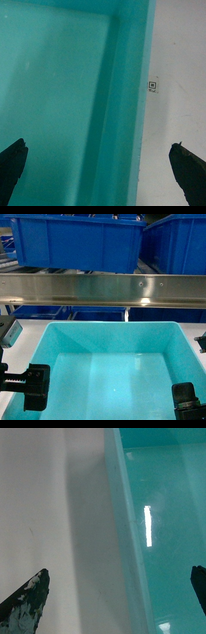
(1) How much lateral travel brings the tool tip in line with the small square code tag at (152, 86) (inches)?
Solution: right by 2.7 in
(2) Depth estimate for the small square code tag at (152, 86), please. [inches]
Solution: about 7.7 in
